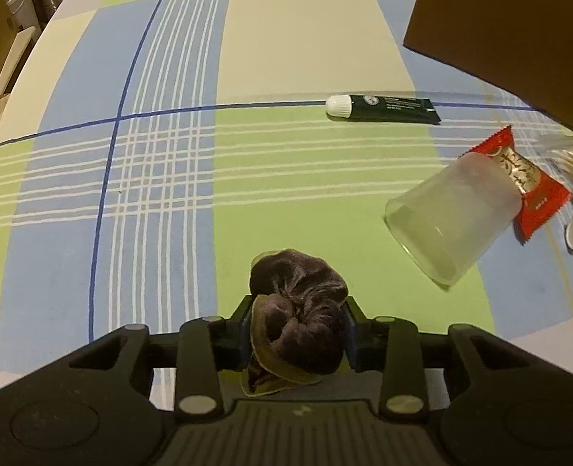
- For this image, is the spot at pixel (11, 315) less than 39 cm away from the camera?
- yes
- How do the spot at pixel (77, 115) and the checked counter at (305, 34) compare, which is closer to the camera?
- the spot at pixel (77, 115)
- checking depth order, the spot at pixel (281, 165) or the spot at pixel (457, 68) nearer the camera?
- the spot at pixel (281, 165)
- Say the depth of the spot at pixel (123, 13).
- ~27.6 cm
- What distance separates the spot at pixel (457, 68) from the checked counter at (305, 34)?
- ~13.3 cm
